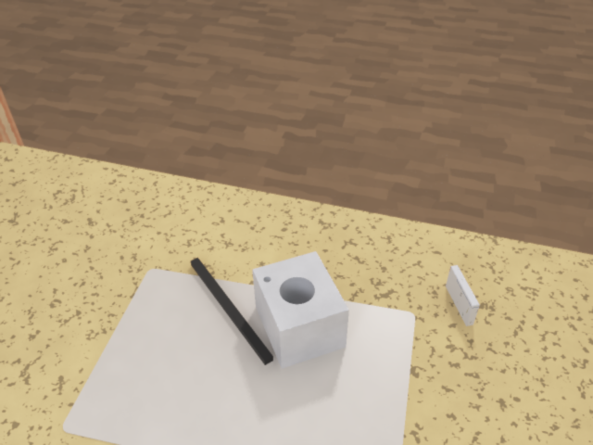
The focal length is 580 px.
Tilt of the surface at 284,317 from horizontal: 0 deg
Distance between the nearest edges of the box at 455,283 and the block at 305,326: 158 mm
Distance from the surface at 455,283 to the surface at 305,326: 222 mm
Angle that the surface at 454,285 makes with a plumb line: 1 deg
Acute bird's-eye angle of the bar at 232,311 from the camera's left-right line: 56 deg
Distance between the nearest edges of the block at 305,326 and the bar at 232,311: 5 mm
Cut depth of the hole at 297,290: 45 mm
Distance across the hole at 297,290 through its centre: 42 mm
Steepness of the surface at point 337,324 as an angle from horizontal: 90 deg
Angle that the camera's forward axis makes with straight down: 47 deg
